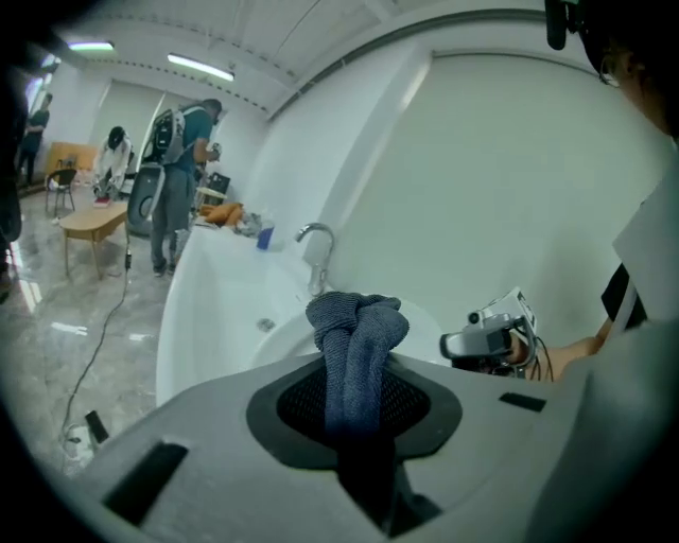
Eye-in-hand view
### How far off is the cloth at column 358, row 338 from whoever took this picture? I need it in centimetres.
8.5

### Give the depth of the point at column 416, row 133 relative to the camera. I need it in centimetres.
63.4

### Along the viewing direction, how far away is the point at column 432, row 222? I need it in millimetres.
565

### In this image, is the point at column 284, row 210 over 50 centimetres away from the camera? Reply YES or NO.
YES

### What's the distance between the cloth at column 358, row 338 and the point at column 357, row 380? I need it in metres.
0.022

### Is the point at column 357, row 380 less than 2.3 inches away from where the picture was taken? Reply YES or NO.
NO

